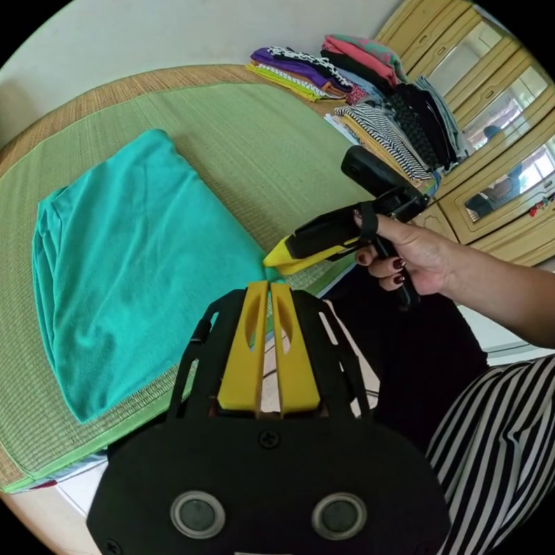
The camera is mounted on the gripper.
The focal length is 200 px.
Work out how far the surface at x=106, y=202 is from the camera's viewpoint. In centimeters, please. about 22.0 centimeters
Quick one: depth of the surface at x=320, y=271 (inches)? about 12.3 inches
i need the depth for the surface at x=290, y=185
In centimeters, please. about 38.6 centimeters
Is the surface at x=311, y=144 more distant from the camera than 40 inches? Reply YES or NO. NO
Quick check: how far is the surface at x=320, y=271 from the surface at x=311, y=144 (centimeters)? about 41.1 centimeters
